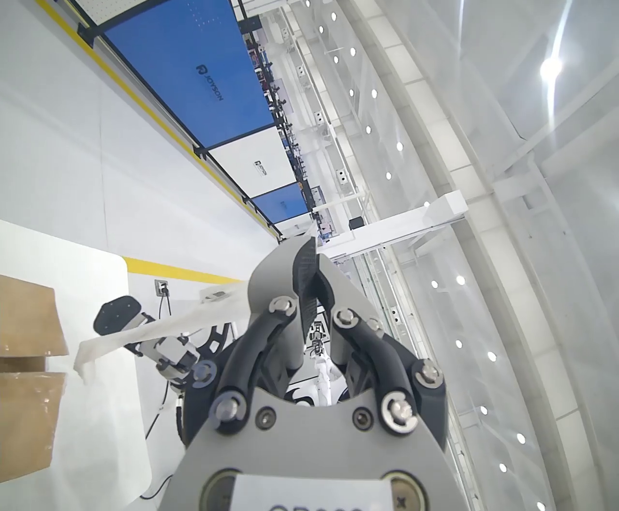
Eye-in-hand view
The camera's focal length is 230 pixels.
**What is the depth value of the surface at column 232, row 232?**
3.28 metres

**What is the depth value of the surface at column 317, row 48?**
7.78 metres

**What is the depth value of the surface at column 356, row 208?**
7.73 metres

